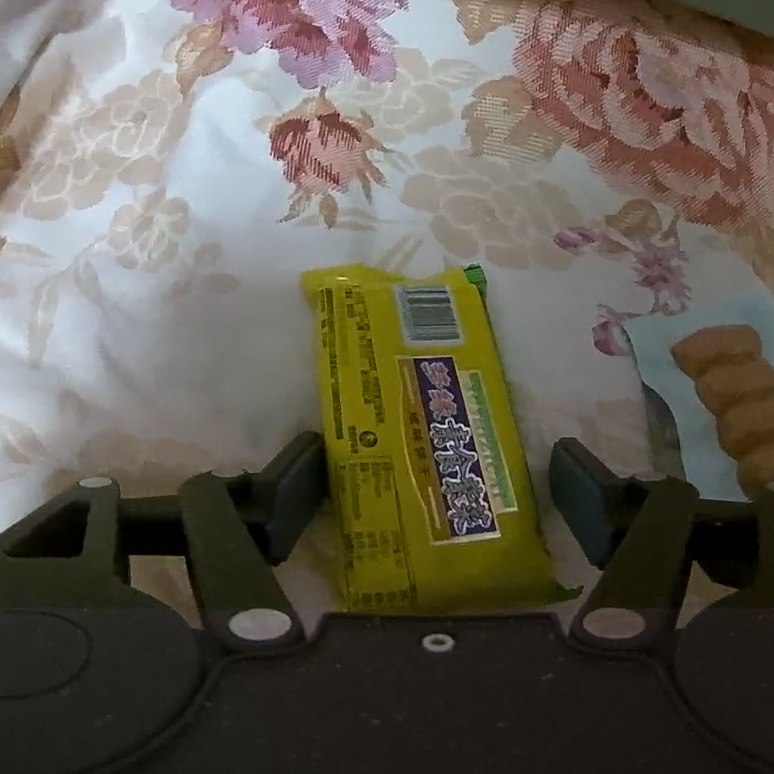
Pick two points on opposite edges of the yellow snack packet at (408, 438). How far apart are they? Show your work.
Actual size: about 4.6 cm
Edge pixels: (327, 449), (514, 425)
Size in pixels = sqrt((514 - 327)^2 + (449 - 425)^2) = 189 px
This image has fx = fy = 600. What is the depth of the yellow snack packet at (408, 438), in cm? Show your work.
Depth = focal length * actual size / size in pixels = 600 * 4.6 / 189 = 14.6 cm
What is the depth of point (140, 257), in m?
0.180
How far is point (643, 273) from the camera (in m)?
0.211
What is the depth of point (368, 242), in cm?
19.5
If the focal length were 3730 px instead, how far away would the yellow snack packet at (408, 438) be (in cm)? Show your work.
Depth = focal length * actual size / size in pixels = 3730 * 4.6 / 189 = 90.8 cm
